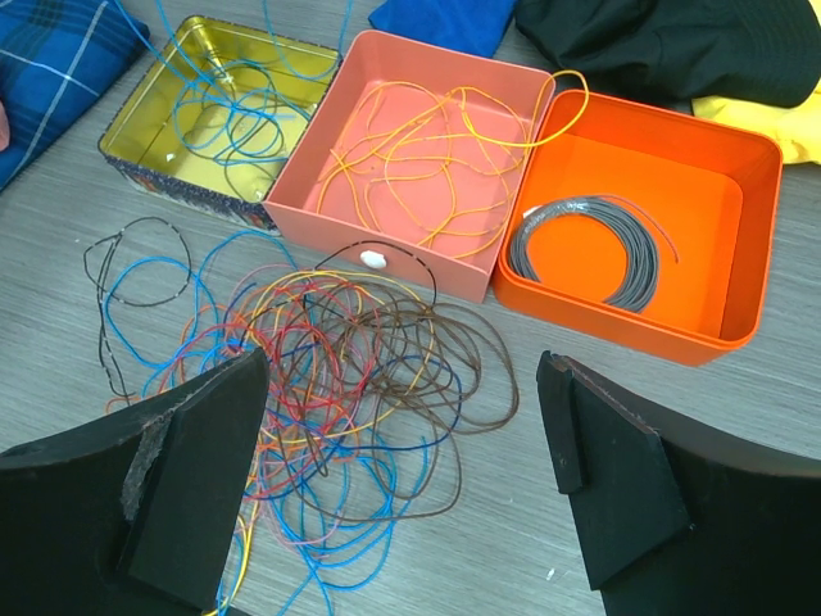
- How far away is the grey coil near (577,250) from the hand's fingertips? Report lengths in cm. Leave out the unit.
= 31.8
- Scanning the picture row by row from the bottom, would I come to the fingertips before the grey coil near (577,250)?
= yes
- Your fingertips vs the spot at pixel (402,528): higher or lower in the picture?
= higher
